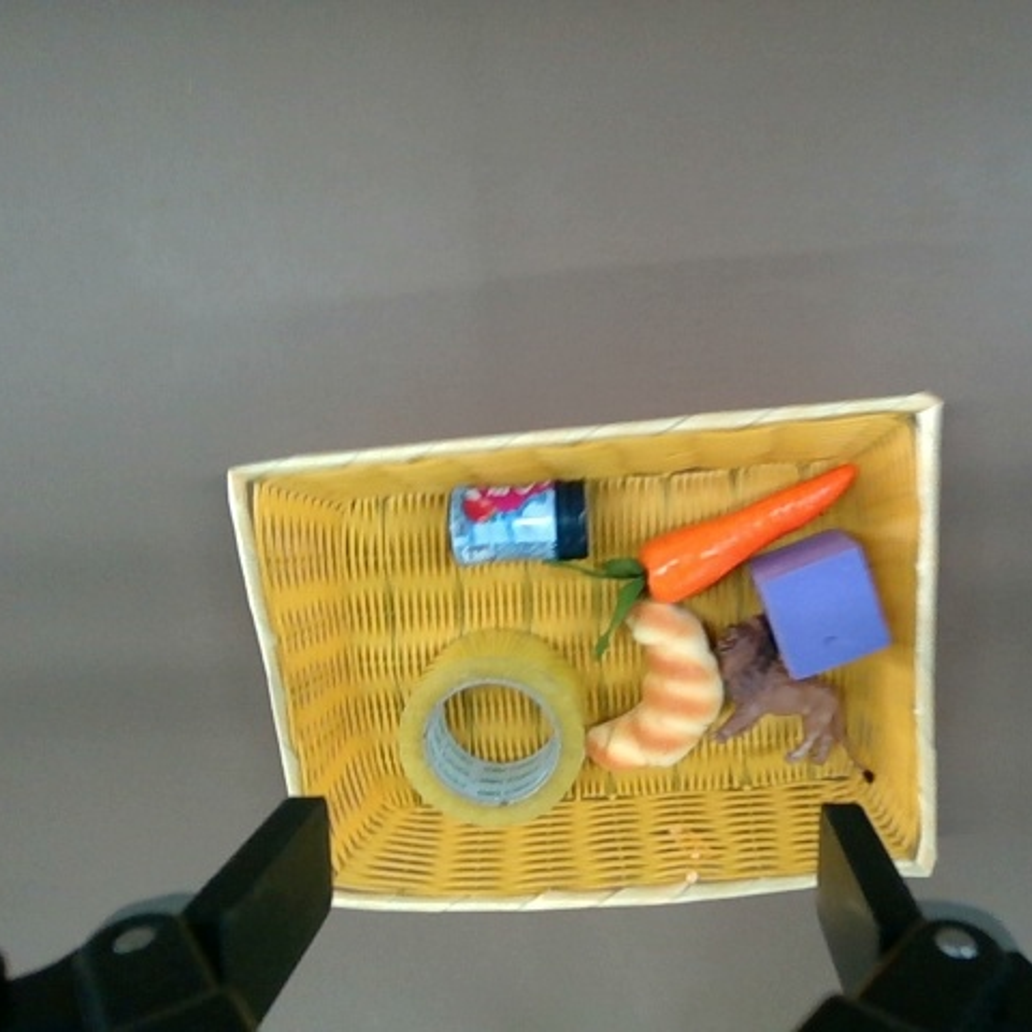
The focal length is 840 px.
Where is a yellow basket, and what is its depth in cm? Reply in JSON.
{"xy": [357, 585], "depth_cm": 52.4}
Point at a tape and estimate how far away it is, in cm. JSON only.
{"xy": [495, 794], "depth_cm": 50.9}
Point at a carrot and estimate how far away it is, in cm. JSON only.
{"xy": [686, 560], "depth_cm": 49.0}
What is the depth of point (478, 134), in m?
0.48
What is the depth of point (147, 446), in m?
0.51
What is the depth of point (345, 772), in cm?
53.2
